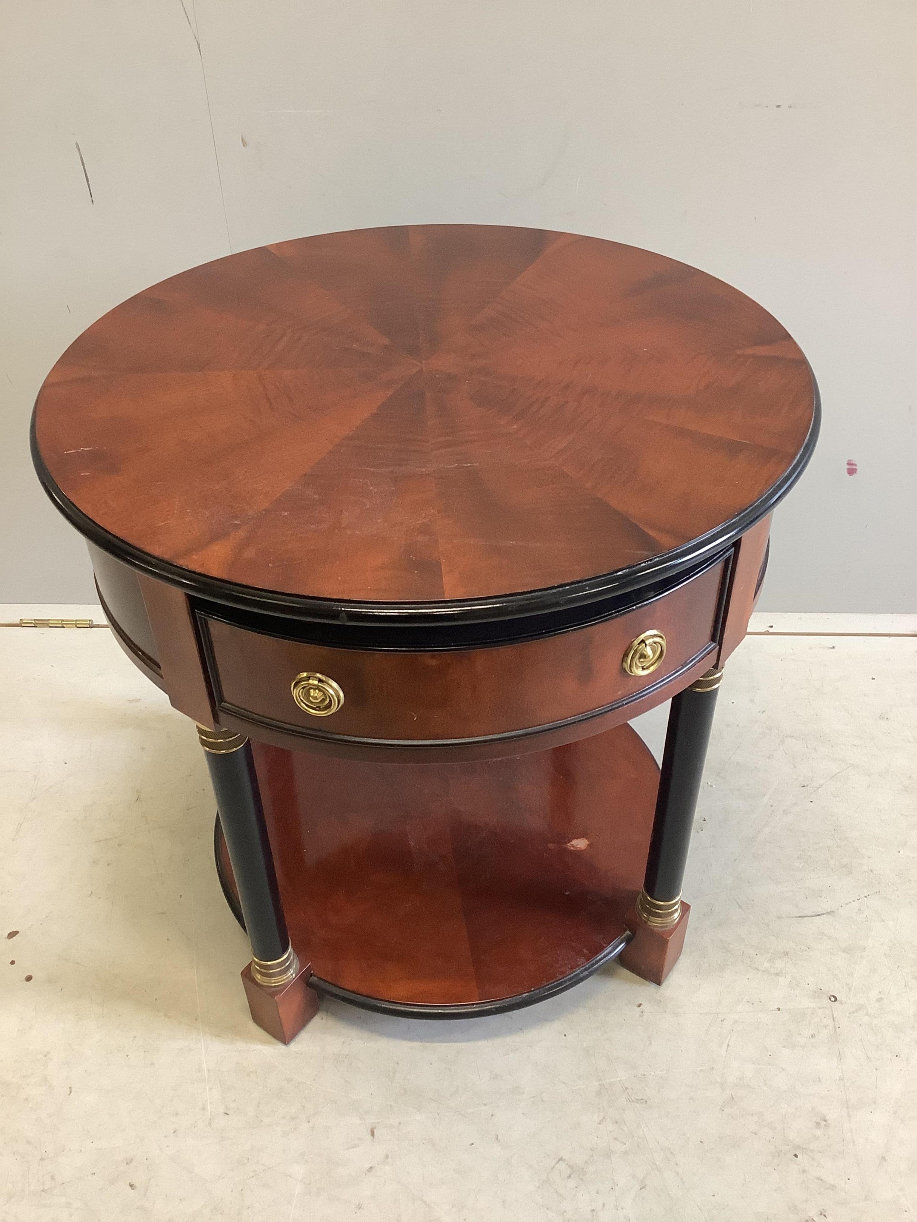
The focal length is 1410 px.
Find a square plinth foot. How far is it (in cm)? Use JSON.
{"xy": [281, 1003], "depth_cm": 149.8}
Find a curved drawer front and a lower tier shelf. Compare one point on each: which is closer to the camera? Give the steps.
Curved drawer front: pixel (457, 673), depth ≈ 111.8 cm
Lower tier shelf: pixel (459, 869), depth ≈ 165.4 cm
Compare the depths: 111.8 < 165.4
Closer to the camera: curved drawer front
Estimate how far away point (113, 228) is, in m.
1.76
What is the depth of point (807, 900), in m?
1.69
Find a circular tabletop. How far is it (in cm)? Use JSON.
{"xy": [424, 421], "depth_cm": 122.8}
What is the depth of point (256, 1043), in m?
1.54
